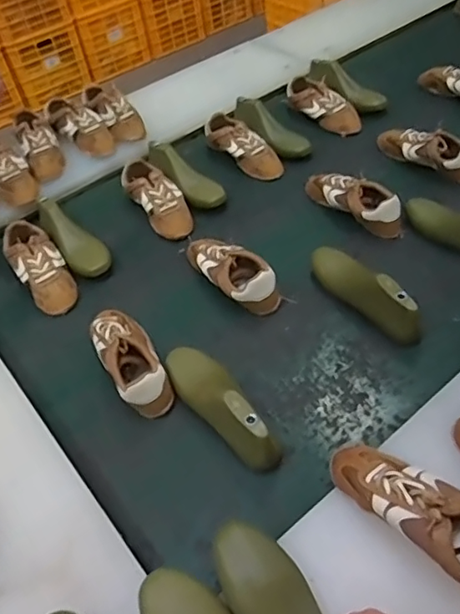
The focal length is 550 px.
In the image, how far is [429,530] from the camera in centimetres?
54.5

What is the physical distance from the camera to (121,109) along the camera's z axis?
4.136 feet

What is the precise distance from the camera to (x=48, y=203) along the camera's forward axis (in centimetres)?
106.8

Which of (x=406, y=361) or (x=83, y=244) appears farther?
(x=83, y=244)

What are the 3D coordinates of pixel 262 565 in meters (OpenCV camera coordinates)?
(0.035, 0.269, 0.574)

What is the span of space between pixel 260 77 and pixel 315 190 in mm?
593

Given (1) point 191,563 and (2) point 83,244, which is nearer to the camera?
(1) point 191,563

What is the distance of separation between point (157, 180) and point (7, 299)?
14.26 inches

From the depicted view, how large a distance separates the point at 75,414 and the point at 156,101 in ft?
3.777

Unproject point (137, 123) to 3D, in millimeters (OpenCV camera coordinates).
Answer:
(-206, -412, 1237)

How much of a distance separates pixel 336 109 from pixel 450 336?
675 mm

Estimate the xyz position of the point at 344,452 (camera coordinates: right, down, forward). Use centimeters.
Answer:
(13.9, 17.5, 65.8)

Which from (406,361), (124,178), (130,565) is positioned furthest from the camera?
(124,178)

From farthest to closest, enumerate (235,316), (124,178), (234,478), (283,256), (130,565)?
(124,178) > (283,256) > (235,316) > (234,478) > (130,565)

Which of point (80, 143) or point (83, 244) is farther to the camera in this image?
point (80, 143)

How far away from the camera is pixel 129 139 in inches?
48.34

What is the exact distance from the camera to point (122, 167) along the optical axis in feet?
3.865

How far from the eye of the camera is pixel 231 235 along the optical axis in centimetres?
107.8

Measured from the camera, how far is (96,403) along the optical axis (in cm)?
83.3

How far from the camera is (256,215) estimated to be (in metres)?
1.108

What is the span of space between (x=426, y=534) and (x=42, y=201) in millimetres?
883

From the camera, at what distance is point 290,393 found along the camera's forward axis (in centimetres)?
80.3

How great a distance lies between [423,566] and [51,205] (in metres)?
0.866
